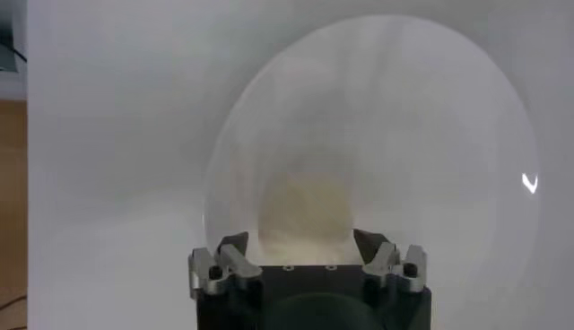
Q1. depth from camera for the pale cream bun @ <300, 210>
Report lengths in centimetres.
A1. The depth of the pale cream bun @ <300, 210> is 25.1 centimetres.

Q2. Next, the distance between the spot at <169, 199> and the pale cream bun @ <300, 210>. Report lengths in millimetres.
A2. The distance separating the spot at <169, 199> and the pale cream bun @ <300, 210> is roughly 105 millimetres.

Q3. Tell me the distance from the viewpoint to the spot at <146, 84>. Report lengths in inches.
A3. The spot at <146, 84> lies at roughly 8.7 inches from the camera.

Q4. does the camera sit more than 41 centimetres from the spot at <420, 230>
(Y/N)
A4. N.

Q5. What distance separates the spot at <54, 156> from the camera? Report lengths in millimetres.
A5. Measured from the camera, the spot at <54, 156> is 211 millimetres away.

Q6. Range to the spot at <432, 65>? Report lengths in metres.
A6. The range from the camera to the spot at <432, 65> is 0.256 metres.

